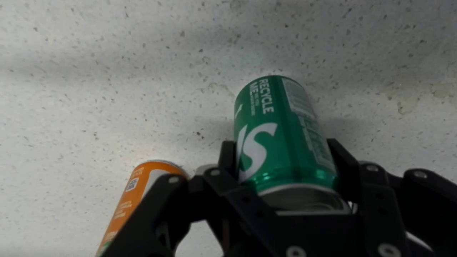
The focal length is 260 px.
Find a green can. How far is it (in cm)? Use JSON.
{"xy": [284, 161], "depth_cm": 12.0}
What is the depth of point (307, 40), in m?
0.170
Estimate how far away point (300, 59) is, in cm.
17.8
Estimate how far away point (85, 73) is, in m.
0.191
